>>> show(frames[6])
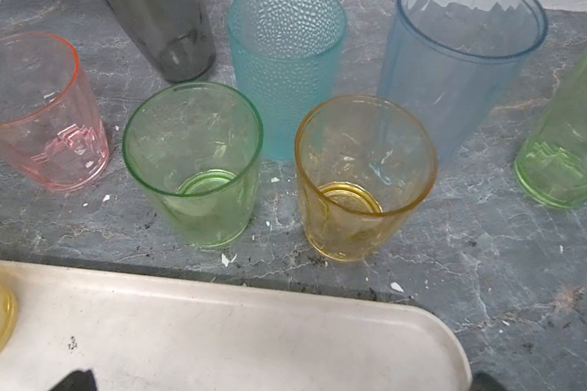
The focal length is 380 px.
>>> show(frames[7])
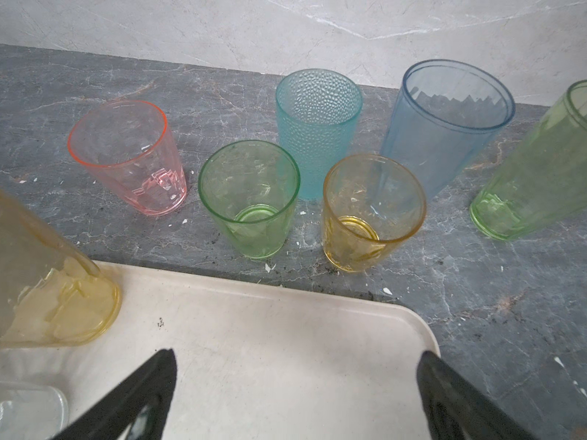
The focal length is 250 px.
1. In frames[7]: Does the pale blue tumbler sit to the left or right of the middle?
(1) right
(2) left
(1)
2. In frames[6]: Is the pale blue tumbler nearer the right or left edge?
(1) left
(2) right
(2)
